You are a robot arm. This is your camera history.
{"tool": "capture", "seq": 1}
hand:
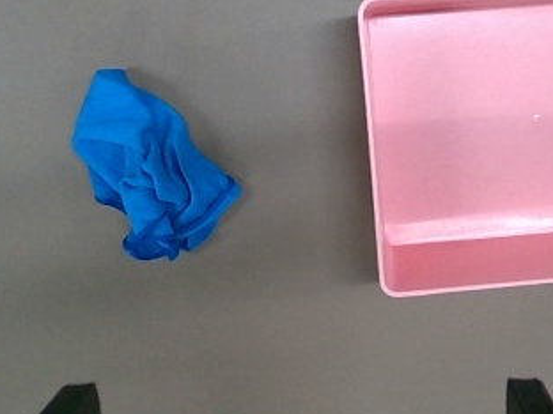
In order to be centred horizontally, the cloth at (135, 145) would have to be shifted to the right.
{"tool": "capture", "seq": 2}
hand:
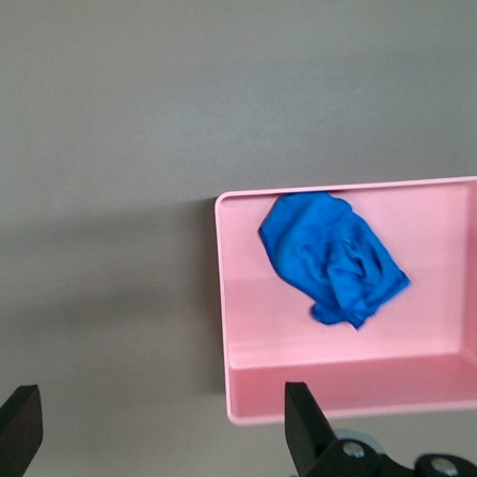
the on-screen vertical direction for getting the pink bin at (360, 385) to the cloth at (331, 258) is up
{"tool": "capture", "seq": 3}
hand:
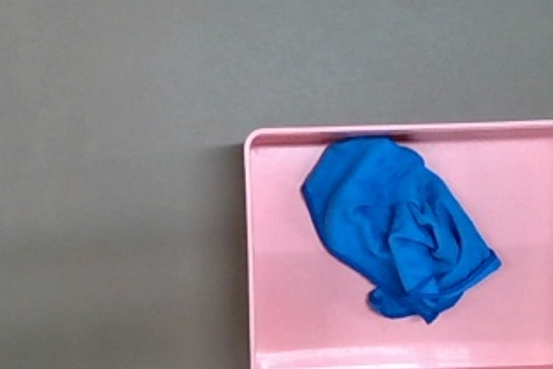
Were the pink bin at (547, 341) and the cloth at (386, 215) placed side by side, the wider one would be the pink bin.
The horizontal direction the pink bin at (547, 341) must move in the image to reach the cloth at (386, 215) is left.
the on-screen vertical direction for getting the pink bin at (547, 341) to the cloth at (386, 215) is up
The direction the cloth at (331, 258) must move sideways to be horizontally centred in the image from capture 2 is left.
